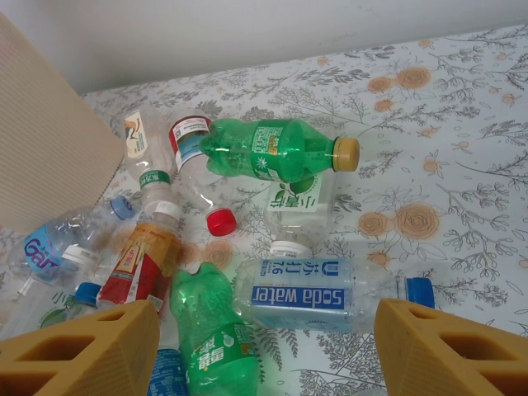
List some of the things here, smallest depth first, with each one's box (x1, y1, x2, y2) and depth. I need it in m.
1. clear plastic bottle: [233, 258, 434, 332]; 0.251 m
2. green plastic bottle: [170, 262, 259, 396]; 0.255 m
3. green plastic bottle: [200, 119, 360, 183]; 0.293 m
4. clear plastic bottle: [264, 170, 337, 258]; 0.318 m
5. clear plastic bottle: [98, 201, 182, 313]; 0.335 m
6. clear plastic bottle: [0, 278, 75, 340]; 0.354 m
7. clear plastic bottle: [169, 109, 237, 236]; 0.381 m
8. clear plastic bottle: [7, 196, 134, 290]; 0.414 m
9. beige cardboard box: [0, 13, 124, 233]; 0.426 m
10. clear plastic bottle: [125, 104, 176, 216]; 0.430 m

